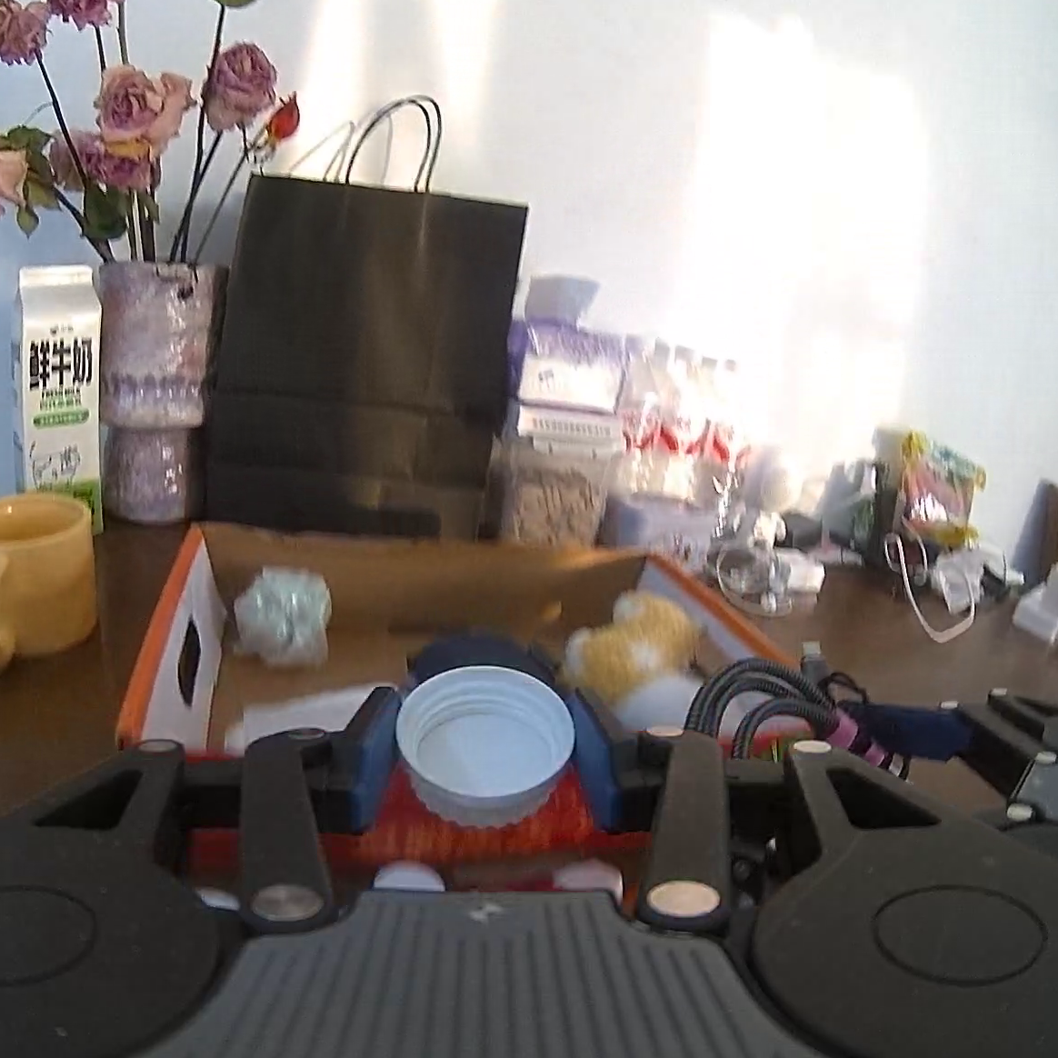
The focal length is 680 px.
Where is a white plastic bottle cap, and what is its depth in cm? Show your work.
Location: (485, 743)
Opposite edges: (406, 768), (571, 719)
Size in the image = √((571 - 406)² + (768 - 719)²) = 172 px
True size ≈ 3.4 cm
Depth = focal length × true size / size in the image = 680 × 3.4 / 172 = 13.4 cm
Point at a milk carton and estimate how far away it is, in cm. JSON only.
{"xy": [56, 386], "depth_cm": 47.0}
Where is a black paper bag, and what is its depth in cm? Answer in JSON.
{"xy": [365, 368], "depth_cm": 57.8}
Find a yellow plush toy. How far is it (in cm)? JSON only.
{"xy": [638, 650], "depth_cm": 36.8}
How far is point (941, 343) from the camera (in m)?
0.806
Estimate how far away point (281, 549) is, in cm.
42.4
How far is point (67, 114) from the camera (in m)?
0.507
